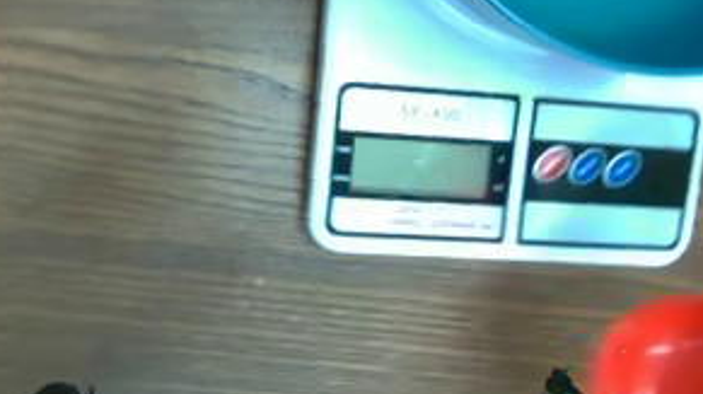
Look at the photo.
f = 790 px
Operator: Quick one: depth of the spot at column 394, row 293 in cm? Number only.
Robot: 30.9
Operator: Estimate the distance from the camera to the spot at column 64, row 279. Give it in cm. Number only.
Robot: 28.3
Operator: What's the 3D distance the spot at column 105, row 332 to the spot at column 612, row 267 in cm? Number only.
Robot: 20.1
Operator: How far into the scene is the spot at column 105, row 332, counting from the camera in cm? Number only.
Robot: 28.8
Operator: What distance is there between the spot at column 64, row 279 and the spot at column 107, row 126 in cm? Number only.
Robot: 5.7
